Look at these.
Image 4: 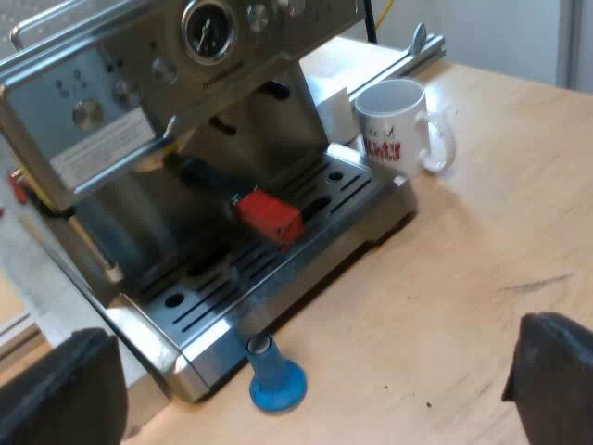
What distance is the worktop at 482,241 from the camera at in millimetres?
roughly 576 millimeters
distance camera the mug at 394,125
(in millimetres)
roughly 625 millimeters
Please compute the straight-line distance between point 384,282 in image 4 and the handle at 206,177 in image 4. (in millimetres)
roughly 231 millimeters
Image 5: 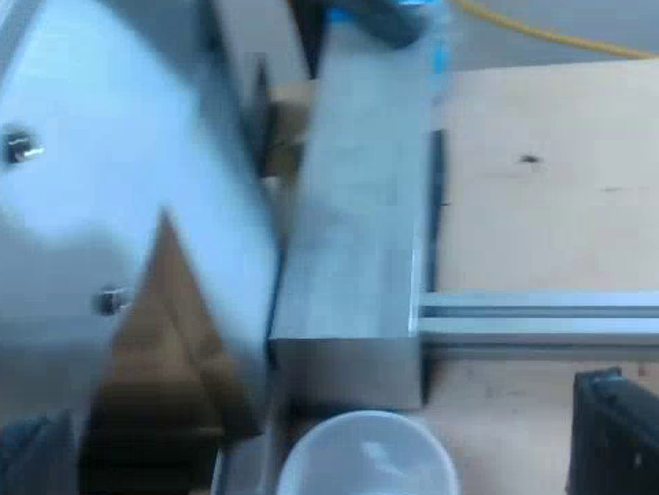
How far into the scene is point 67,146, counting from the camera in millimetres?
roughly 254 millimeters
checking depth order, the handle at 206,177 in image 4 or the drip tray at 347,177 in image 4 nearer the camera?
the handle
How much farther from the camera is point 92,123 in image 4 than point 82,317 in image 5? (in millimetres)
108 millimeters
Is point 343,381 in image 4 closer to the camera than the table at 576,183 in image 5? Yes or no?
yes
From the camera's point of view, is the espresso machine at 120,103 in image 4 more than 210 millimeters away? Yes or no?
yes
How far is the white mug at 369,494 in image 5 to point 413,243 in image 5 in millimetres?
roughly 141 millimeters
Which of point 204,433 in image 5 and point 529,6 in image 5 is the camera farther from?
point 529,6 in image 5
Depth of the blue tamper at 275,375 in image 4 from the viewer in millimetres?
roughly 469 millimeters
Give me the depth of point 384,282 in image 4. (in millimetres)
roughly 567 millimeters
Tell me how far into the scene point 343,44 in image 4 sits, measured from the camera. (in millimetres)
roughly 1003 millimeters
